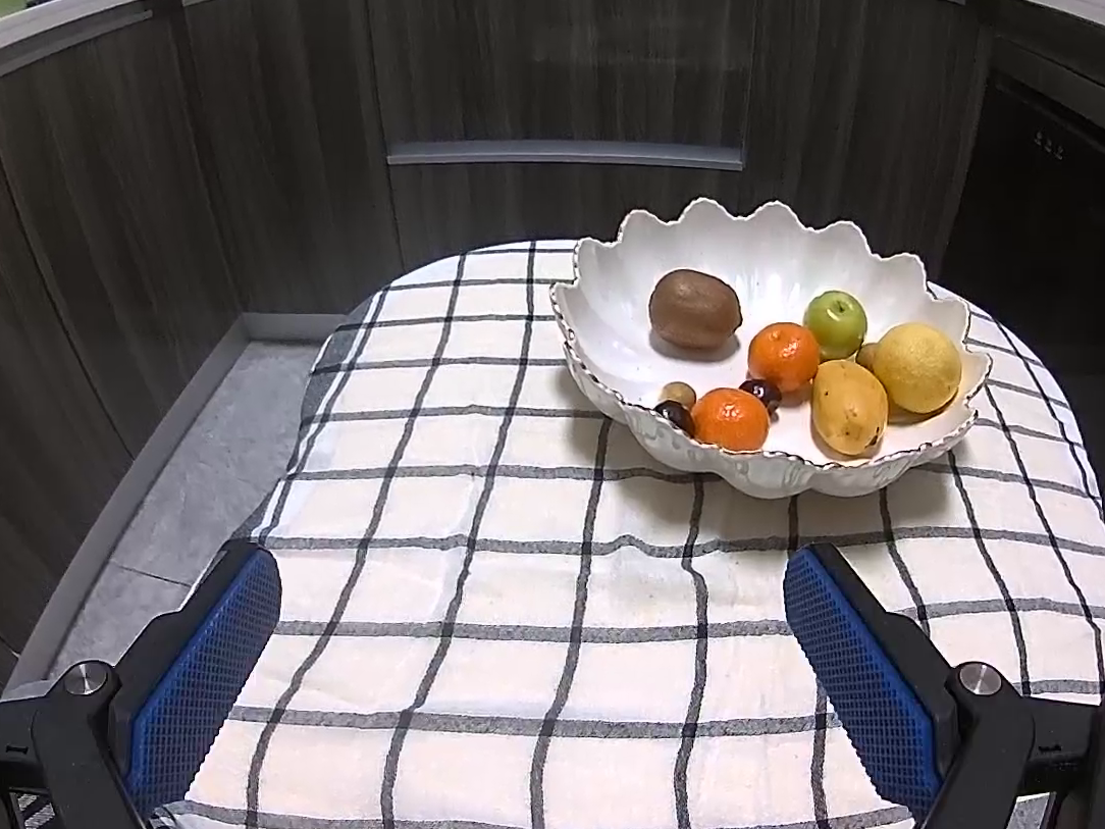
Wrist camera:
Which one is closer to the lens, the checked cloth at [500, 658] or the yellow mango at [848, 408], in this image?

The checked cloth is closer to the camera.

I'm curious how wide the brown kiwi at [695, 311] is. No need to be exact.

I'd estimate 6 centimetres.

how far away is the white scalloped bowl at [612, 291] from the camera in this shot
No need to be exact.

It's roughly 44 centimetres from the lens.

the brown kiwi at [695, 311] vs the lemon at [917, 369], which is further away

The brown kiwi, I'd say.

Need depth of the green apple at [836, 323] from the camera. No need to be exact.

39 centimetres.

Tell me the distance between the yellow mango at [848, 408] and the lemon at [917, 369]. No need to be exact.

Roughly 5 centimetres in a straight line.

